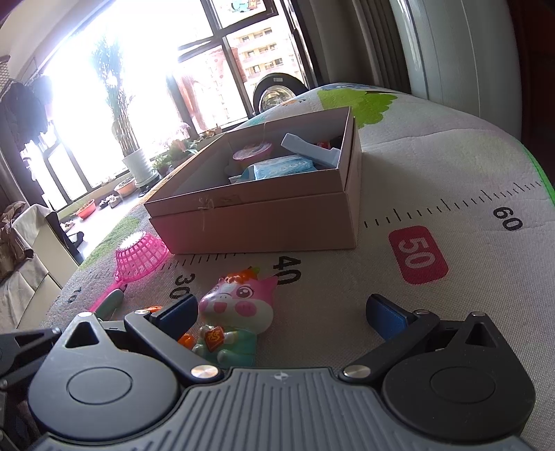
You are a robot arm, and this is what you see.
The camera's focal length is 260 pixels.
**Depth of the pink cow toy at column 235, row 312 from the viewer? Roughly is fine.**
I'd say 14 cm.

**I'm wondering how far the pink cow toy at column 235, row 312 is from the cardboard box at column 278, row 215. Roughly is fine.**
About 8 cm.

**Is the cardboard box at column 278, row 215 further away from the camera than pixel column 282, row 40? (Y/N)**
N

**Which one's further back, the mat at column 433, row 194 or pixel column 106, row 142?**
Pixel column 106, row 142 is more distant.

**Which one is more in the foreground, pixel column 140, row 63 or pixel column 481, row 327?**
Pixel column 481, row 327 is closer.

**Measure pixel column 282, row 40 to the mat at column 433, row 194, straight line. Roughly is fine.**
Estimated: 254 cm.

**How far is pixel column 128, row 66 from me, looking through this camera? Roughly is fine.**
Looks like 203 cm.

